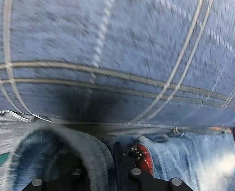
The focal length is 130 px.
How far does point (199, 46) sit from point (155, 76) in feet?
0.158

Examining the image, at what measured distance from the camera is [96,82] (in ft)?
0.317

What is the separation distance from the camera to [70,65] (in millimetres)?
82

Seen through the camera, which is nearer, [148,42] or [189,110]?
[148,42]

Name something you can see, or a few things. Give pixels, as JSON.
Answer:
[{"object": "pants", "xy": [203, 166]}]

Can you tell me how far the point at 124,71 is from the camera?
0.306ft

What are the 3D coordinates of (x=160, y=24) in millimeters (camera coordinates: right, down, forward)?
(29, -48, 75)

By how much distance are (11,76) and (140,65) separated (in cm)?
9.6

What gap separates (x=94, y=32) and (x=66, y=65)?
0.029 metres

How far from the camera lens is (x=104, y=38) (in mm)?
75

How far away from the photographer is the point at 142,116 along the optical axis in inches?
5.44

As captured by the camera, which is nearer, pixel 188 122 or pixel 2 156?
pixel 2 156

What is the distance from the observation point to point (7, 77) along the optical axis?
0.240ft

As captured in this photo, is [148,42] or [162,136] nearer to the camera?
[148,42]

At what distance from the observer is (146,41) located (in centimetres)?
8.1

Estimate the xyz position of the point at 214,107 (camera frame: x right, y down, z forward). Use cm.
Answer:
(14.2, 1.2, 15.3)

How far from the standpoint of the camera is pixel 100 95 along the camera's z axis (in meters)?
0.108

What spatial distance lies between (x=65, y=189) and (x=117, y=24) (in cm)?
10.1
